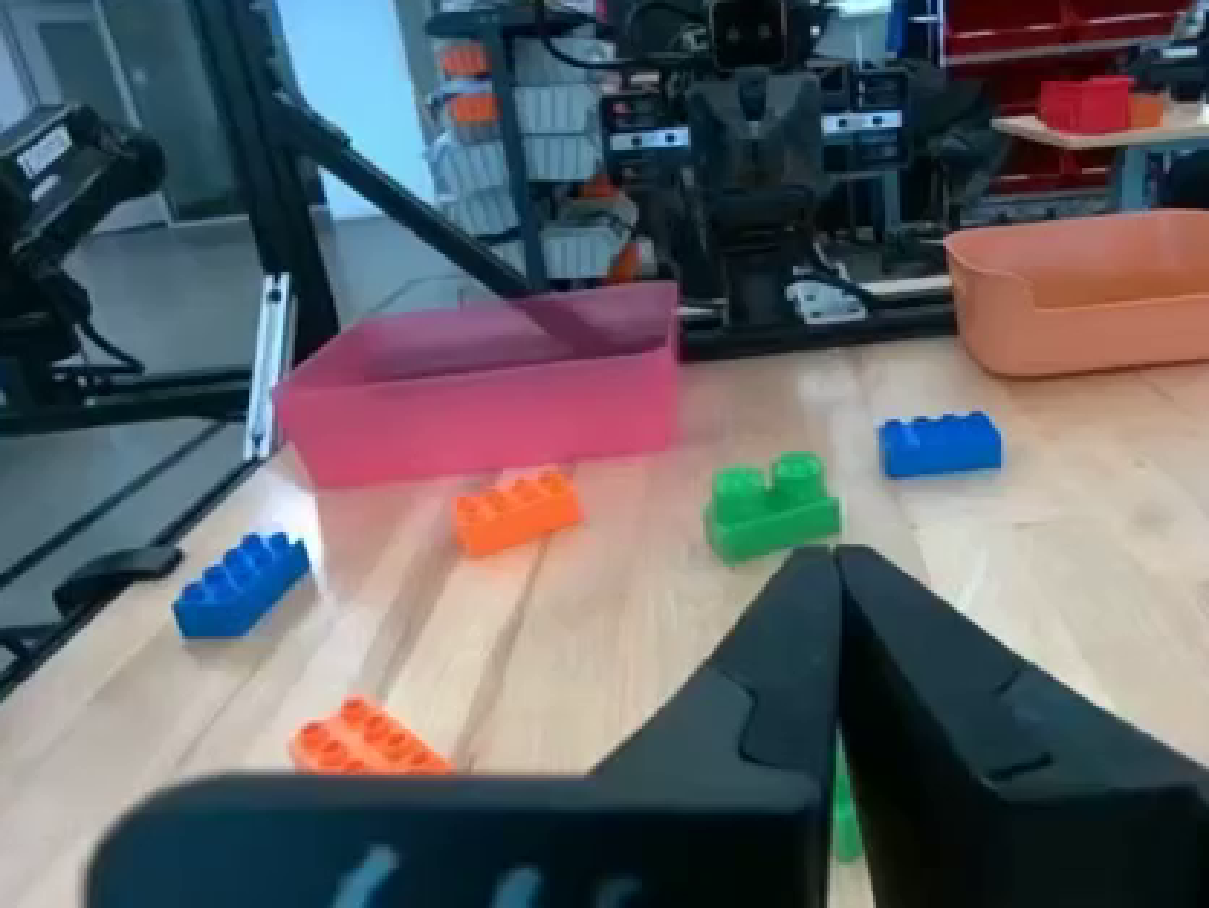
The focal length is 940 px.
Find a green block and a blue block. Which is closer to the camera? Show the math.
Green block: at (765, 519), depth ≈ 44.8 cm
Blue block: at (929, 446), depth ≈ 50.4 cm
Comparison: 44.8 < 50.4
Answer: green block
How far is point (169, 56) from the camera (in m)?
4.192
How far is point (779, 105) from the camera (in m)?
0.536
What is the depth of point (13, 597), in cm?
224.9
